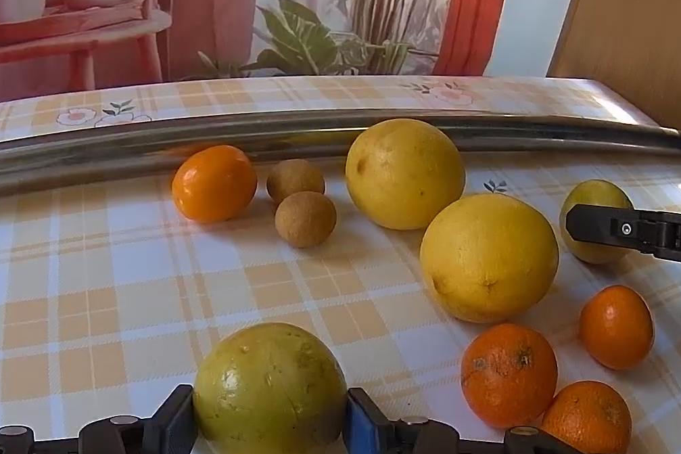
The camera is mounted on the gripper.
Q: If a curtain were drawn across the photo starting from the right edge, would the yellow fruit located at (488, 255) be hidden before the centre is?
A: Yes.
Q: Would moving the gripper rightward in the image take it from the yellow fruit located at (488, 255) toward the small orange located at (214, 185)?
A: No.
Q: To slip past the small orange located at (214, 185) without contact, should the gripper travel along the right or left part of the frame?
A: Right.
